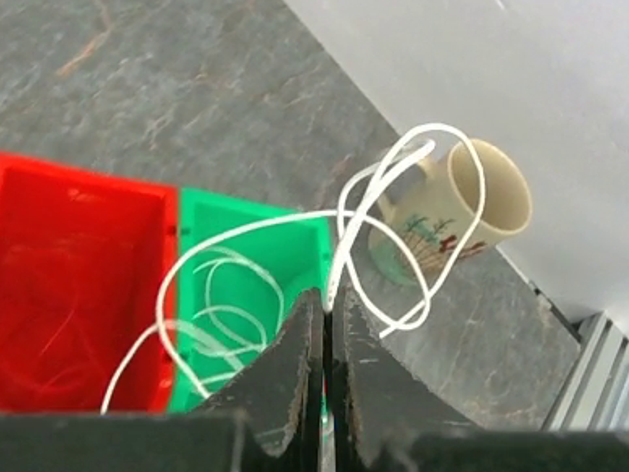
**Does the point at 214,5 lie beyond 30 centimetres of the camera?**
yes

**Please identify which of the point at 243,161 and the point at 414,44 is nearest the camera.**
the point at 243,161

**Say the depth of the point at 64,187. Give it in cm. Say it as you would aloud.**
forty-two centimetres

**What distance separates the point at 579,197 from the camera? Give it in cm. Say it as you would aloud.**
sixty-eight centimetres

